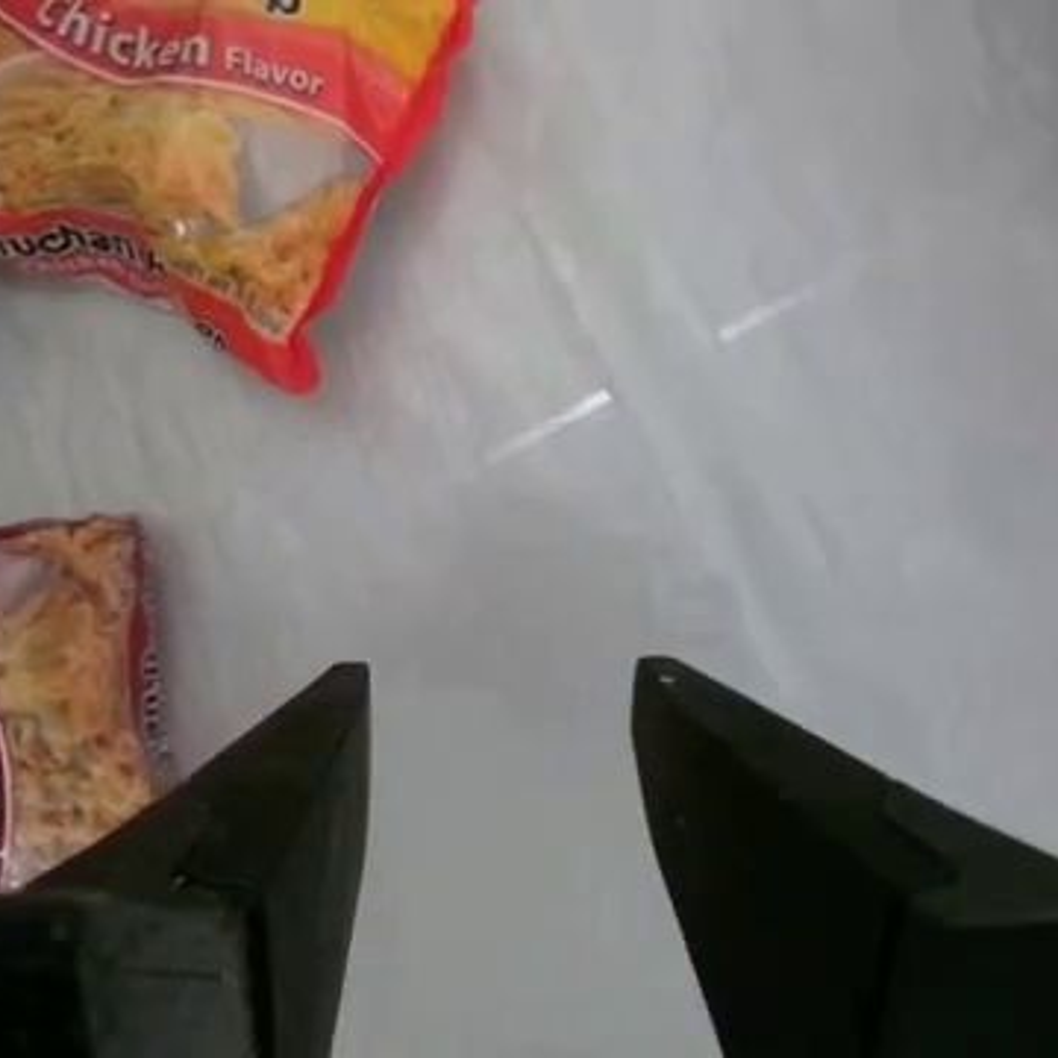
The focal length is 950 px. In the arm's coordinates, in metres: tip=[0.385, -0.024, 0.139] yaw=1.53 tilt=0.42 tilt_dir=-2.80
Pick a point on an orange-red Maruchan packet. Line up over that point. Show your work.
Orange-red Maruchan packet: at (151, 145)
Going straight down, the gripper lands at: (535, 621)
Offset right in the image ≈ -0.085 m
Offset up in the image ≈ 0.111 m
Image right, in the arm's axes = (cos(yaw), sin(yaw)) = (cos(1.53), sin(1.53)) = (0.041, 0.999)
Image up, in the arm's axes = (-sin(yaw), cos(yaw)) = (-0.999, 0.041)
Move = offset right × image right + offset up × image up = -0.085 × (0.041, 0.999) + 0.111 × (-0.999, 0.041) = (-0.114, -0.080) m
New position = tip + move = (0.385, -0.024) + (-0.114, -0.080) = (0.271, -0.104) m
Distance to move = √((-0.114)² + (-0.080)²) = 0.139 m
Lined up before the move (within 0.02 m)? 0.139 ≥ 0.02, so no
